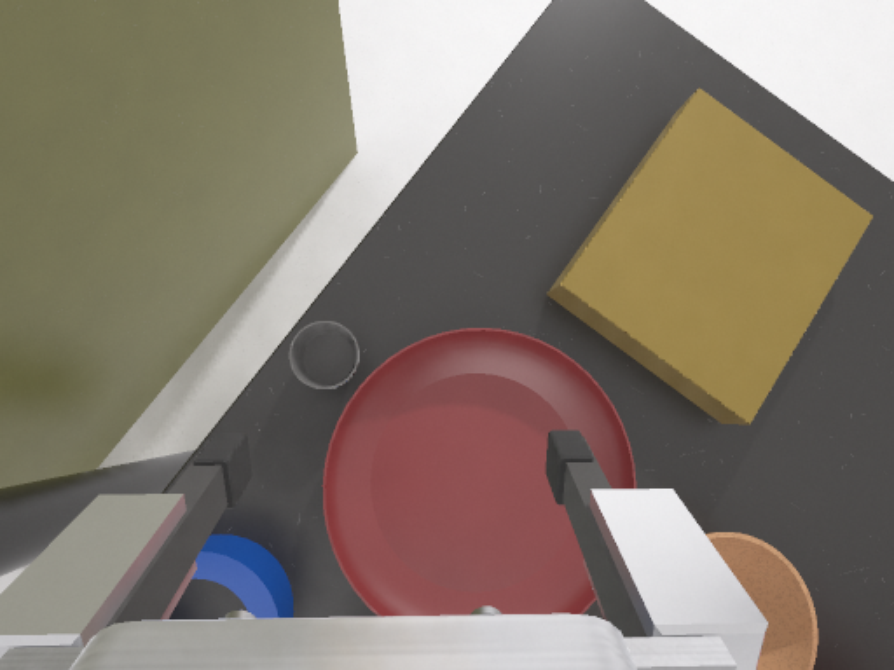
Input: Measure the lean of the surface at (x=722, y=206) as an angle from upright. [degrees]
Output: 90
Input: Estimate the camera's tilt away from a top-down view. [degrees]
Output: 10
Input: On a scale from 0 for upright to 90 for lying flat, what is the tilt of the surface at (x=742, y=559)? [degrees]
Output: 31
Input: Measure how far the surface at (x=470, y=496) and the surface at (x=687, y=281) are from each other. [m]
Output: 0.23
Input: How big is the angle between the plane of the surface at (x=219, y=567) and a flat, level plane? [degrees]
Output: 0
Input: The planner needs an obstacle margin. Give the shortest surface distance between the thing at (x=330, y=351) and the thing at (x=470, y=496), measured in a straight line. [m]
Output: 0.01
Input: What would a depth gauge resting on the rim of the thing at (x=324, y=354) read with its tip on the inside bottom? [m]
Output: 0.03
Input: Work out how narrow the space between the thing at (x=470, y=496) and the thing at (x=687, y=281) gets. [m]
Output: 0.04
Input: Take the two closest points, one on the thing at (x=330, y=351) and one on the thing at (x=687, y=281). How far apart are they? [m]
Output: 0.16
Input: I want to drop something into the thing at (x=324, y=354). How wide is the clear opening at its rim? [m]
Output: 0.05
